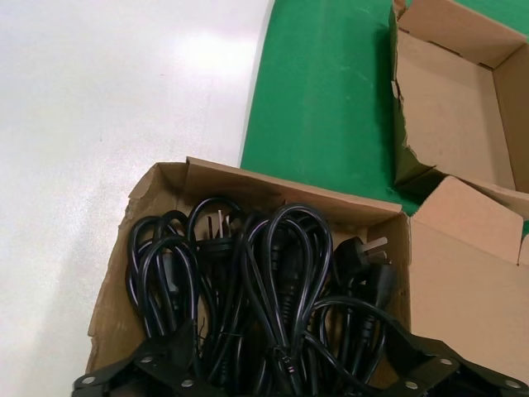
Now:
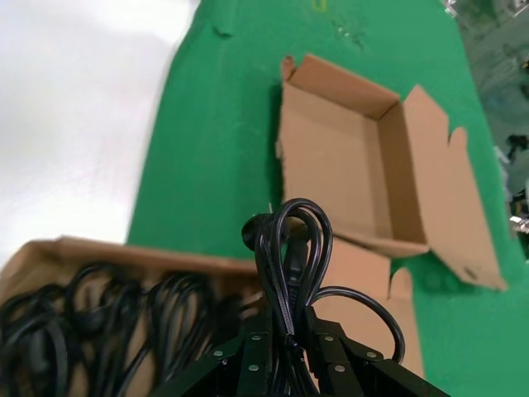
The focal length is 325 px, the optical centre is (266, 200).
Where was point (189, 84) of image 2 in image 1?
[292, 25]
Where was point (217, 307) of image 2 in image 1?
[336, 251]
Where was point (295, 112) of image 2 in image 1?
[402, 58]
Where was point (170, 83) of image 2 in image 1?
[274, 23]
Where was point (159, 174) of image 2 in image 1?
[267, 113]
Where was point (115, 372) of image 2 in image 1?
[239, 305]
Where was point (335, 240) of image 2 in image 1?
[467, 186]
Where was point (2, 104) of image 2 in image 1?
[120, 41]
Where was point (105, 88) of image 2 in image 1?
[211, 28]
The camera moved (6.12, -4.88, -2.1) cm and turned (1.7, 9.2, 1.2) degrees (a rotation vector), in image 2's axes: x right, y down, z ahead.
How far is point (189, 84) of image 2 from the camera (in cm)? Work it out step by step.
Match in image 1: (292, 25)
Lens distortion: small
With the camera's turn undone = (292, 25) rotated by (-1.7, -9.2, -1.2) degrees = (236, 37)
Shift in x = 236 - 189 = 47 px
Pixels from centre = 236 - 266 = -30 px
Depth = (focal length * move right - pixels from centre * move ahead) / shift = (325 * 6.12 - (-30) * (-2.1)) / 47 = (1989 - 63) / 47 = 1926 / 47 = 41.0 cm
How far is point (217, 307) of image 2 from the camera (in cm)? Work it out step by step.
Match in image 1: (336, 251)
Lens distortion: small
With the camera's turn undone = (336, 251) rotated by (-1.7, -9.2, -1.2) degrees = (284, 259)
Shift in x = 284 - 217 = 67 px
Pixels from centre = 284 - 266 = 18 px
Depth = (focal length * move right - pixels from centre * move ahead) / shift = (325 * 6.12 - 18 * (-2.1)) / 67 = (1989 - (-37.8)) / 67 = 2026.8 / 67 = 30.3 cm
